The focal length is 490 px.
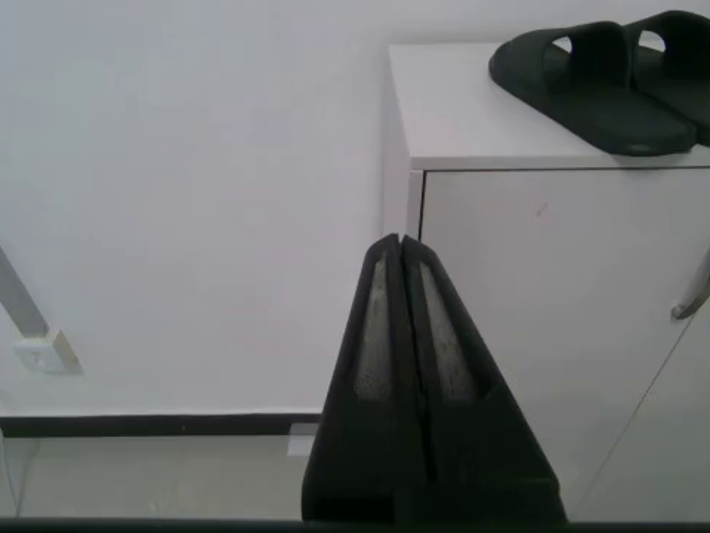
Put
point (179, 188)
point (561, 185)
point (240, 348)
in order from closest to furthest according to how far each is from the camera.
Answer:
1. point (561, 185)
2. point (179, 188)
3. point (240, 348)

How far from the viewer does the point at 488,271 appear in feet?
1.08

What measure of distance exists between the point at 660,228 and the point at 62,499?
954mm

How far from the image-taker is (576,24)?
477mm

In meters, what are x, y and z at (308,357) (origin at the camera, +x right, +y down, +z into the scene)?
(-0.075, 0.145, 0.768)

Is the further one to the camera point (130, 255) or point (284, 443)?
point (284, 443)

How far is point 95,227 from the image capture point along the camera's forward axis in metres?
0.61

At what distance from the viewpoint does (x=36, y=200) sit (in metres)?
0.58

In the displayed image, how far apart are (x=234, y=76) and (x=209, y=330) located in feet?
1.25

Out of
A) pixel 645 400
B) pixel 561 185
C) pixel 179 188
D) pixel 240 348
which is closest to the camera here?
pixel 561 185

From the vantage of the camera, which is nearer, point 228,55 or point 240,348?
point 228,55

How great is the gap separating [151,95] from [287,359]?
433 millimetres

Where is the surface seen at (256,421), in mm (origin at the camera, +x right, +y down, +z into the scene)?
(-177, 277, 859)

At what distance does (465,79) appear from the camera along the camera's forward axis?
38.4cm

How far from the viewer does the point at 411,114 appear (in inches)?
12.64

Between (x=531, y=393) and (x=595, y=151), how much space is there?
0.23 meters

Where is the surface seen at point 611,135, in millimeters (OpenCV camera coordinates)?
(148, -76, 276)

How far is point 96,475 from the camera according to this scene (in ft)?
2.73

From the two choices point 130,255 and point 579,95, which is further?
point 130,255

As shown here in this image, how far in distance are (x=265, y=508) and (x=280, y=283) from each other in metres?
0.39

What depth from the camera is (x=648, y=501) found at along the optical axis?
587 millimetres

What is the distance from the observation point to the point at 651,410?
17.89 inches

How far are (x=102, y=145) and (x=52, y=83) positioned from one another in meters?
0.07
